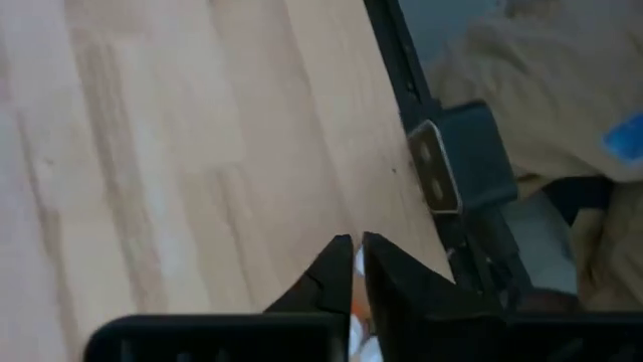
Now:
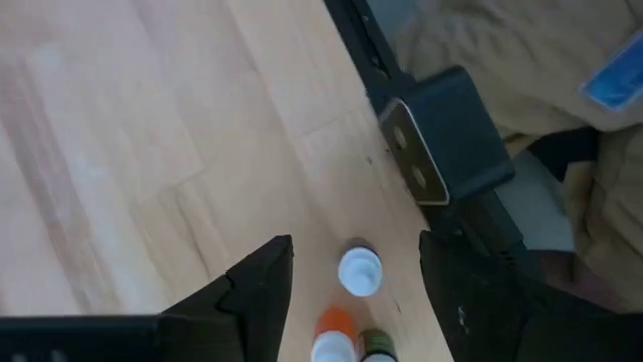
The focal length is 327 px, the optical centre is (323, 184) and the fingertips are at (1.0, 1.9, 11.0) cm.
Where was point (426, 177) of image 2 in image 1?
[443, 190]
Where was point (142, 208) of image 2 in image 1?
[188, 183]
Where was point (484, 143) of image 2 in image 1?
[496, 166]
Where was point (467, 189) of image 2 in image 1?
[477, 202]
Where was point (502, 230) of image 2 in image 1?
[501, 242]
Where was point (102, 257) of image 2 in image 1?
[151, 222]
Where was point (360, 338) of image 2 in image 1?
[366, 324]
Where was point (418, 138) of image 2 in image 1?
[441, 155]
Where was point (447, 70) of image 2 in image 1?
[471, 103]
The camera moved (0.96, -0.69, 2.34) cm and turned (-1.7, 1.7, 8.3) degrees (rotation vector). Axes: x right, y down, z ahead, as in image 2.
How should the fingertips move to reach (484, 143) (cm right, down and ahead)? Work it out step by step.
Match in image 1: (496, 166)
Lens distortion: small
Without the rotation = (496, 166) rotated by (1.7, -1.7, -8.3) degrees = (479, 133)
Parallax in y = 133 - 143 = -10 px
Pixels from centre = 133 - 184 = -51 px
Depth = (focal length * move down - pixels from centre * move ahead) / parallax = (327 * (-0.69) - (-51) * 2.34) / (-10) = (-225.63 - (-119.34)) / (-10) = -106.29 / (-10) = 10.6 cm
Right of the camera = (x - centre x) * depth / focal length = (484 - 323) * 10.6 / 327 = 5.2 cm
Down from the camera = (y - centre y) * depth / focal length = (143 - 184) * 10.6 / 327 = -1.3 cm
Offset = (right, down, depth) - fingertips = (5.2, -1.3, 10.6) - (1.0, 1.9, 11.0) = (4.2, -3.2, -0.4) cm
Between the fingers? no
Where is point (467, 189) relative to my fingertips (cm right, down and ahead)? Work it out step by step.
Match in image 1: (477, 202)
Lens distortion: small
Without the rotation = (477, 202) rotated by (1.7, -1.7, -8.3) degrees = (466, 171)
Parallax in y = 171 - 189 = -18 px
Pixels from centre = 171 - 184 = -13 px
Depth = (focal length * move down - pixels from centre * move ahead) / parallax = (327 * (-0.69) - (-13) * 2.34) / (-18) = (-225.63 - (-30.42)) / (-18) = -195.21 / (-18) = 10.8 cm
Right of the camera = (x - centre x) * depth / focal length = (467 - 323) * 10.8 / 327 = 4.8 cm
Down from the camera = (y - centre y) * depth / focal length = (189 - 184) * 10.8 / 327 = 0.2 cm
Offset = (right, down, depth) - fingertips = (4.8, 0.2, 10.8) - (1.0, 1.9, 11.0) = (3.8, -1.7, -0.2) cm
Between the fingers? maybe
